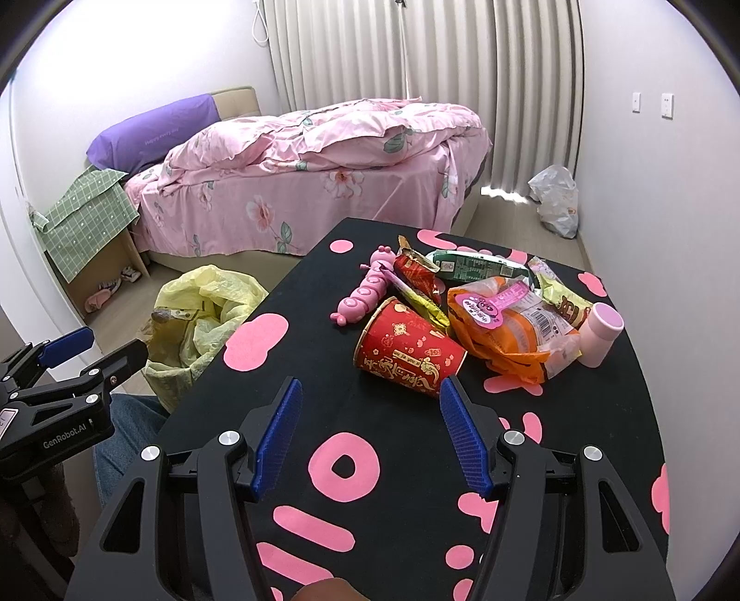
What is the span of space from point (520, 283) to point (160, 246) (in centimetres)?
174.6

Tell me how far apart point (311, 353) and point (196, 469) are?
23.4 centimetres

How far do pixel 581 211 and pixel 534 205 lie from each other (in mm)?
495

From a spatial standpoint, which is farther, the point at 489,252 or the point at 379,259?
the point at 489,252

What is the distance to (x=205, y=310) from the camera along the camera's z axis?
1.399 ft

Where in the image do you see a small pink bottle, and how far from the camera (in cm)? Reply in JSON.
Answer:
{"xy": [601, 335], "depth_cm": 25.0}

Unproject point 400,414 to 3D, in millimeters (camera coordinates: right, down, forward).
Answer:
(27, 93, 245)

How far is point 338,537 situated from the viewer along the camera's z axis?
0.161 metres

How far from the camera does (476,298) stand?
0.279 m

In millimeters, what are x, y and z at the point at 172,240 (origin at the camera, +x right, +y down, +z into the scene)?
(-1013, -360, 1176)

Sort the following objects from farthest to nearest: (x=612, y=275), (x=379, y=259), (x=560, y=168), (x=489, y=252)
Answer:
(x=560, y=168) > (x=612, y=275) > (x=489, y=252) > (x=379, y=259)

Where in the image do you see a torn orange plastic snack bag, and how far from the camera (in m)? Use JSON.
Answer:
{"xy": [513, 333], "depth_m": 0.264}

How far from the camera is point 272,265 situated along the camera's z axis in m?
0.920

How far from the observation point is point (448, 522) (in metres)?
0.168

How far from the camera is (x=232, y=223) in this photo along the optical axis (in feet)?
2.907

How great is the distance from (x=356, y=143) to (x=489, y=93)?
6.068 ft

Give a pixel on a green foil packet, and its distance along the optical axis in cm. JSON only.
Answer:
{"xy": [476, 267], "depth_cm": 36.3}

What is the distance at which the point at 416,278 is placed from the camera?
313 mm

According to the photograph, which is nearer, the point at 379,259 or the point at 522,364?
the point at 522,364

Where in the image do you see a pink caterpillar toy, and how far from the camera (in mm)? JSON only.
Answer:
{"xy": [366, 291], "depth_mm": 335}

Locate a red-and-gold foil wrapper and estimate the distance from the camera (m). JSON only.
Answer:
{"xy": [416, 272], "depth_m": 0.309}

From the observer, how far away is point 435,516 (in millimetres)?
173
